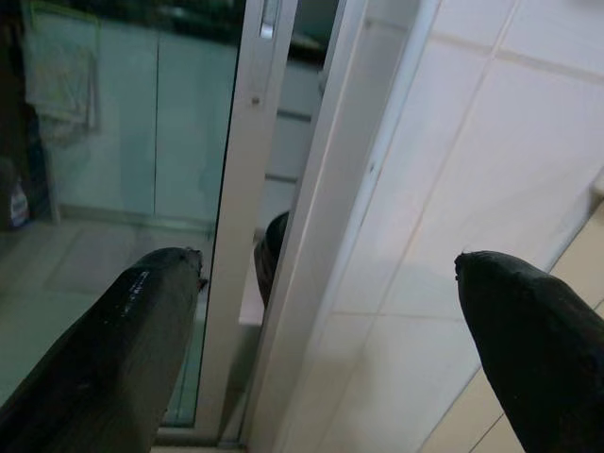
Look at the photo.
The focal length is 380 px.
Question: Let me know the depth of the tiled wall at (453, 189). Report lengths in millimetres.
Answer: 380 mm

Question: i need the depth for the spot at (544, 422)
Report lengths in millimetres.
Answer: 68 mm

Question: Please estimate how far the spot at (362, 397) lies from the tiled wall at (453, 189). Report lengths in millimetres.
Answer: 342 mm

Question: So how far away from us is the spot at (205, 399) in this picture? Report lengths in millimetres.
Answer: 781 mm

Question: At what distance from the camera does the spot at (220, 435) appear? Report lengths in millimetres.
Answer: 833 mm

